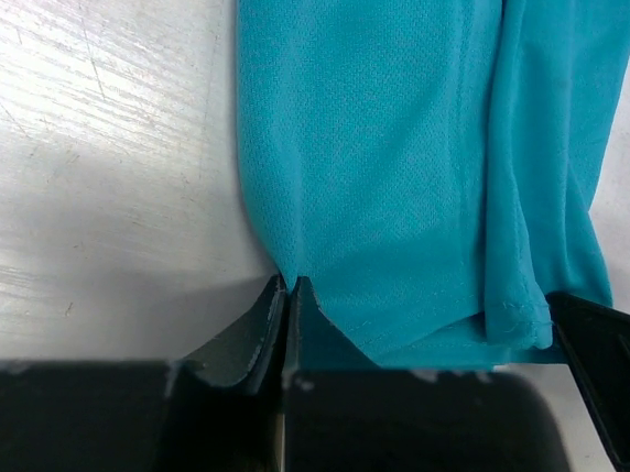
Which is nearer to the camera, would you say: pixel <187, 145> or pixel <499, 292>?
pixel <187, 145>
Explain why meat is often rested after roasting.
Resting helps the meat hold on to its juices when it is sliced.
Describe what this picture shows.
Black gripper fingers are at a piece of teal fabric lying folded on a pale, scratched surface, with another black object touching the fabric at the right.
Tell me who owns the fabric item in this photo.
Can't tell from the photo.
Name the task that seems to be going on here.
Handling or folding a cloth item.
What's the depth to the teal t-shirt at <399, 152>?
6.4 in
